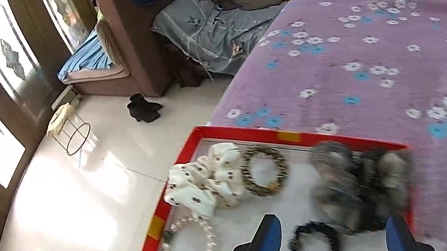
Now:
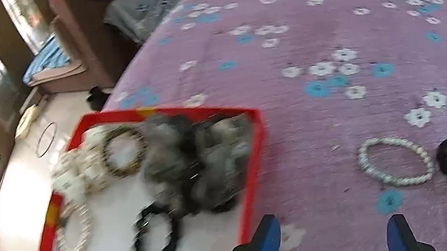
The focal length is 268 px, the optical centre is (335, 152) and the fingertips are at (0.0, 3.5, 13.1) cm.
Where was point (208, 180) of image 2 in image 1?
[390, 204]
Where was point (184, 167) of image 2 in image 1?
[359, 191]
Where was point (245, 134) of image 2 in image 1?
[409, 166]
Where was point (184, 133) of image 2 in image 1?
[352, 161]
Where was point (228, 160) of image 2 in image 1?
[403, 187]
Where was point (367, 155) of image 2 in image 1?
out of view
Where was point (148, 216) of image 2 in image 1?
[301, 234]
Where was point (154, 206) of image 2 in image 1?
[312, 224]
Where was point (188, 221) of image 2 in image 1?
[346, 239]
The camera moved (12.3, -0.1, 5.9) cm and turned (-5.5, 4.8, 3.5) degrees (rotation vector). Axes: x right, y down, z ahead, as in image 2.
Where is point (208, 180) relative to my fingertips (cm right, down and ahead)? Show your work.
Same point in image 1: (390, 204)
Lens distortion: too large to triangulate
Depth by eye ≈ 17.5 cm
Right of the camera ≈ -9.0 cm
Down from the camera ≈ 2.0 cm
From the fingertips = (right, down, depth) - fingertips = (-9.0, 2.0, 17.5) - (0.0, 3.5, 13.1) = (-9.0, -1.5, 4.4) cm
Between the fingers? no
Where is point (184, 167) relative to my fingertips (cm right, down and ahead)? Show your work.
Same point in image 1: (359, 191)
Lens distortion: too large to triangulate
Depth by eye ≈ 18.6 cm
Right of the camera ≈ -11.8 cm
Down from the camera ≈ 1.2 cm
From the fingertips = (right, down, depth) - fingertips = (-11.8, 1.2, 18.6) - (0.0, 3.5, 13.1) = (-11.8, -2.3, 5.5) cm
Between the fingers? no
